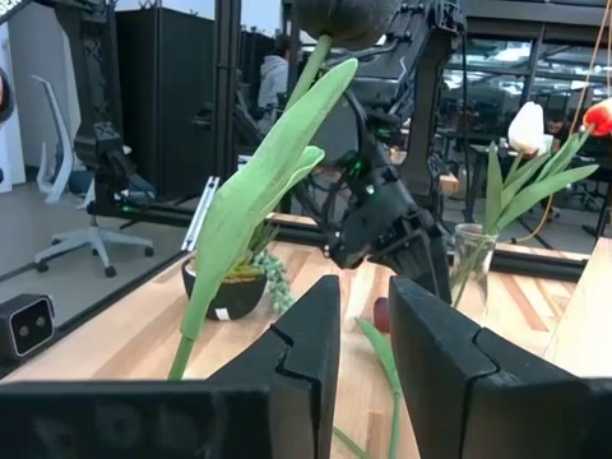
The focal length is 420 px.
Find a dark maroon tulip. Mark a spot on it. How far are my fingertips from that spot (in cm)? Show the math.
Where the fingertips would meet: at (374, 297), depth ≈ 10.9 cm
Dark maroon tulip: at (349, 19), depth ≈ 14.1 cm
Ahead = object depth - fingertip depth = 14.1 - 10.9 = 3.2 cm
Right of the fingertips ≈ -0.5 cm
Down from the fingertips ≈ -8.9 cm
Total distance = √(ahead² + right² + down²) = √(3.2² + (-0.5)² + (-8.9)²) = 9.5 cm
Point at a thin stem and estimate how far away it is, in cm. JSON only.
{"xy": [324, 43], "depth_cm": 14.5}
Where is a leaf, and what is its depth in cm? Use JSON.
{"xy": [547, 186], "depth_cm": 40.0}
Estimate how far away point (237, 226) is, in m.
0.134
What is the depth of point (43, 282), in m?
2.249
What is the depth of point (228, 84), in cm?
71.9
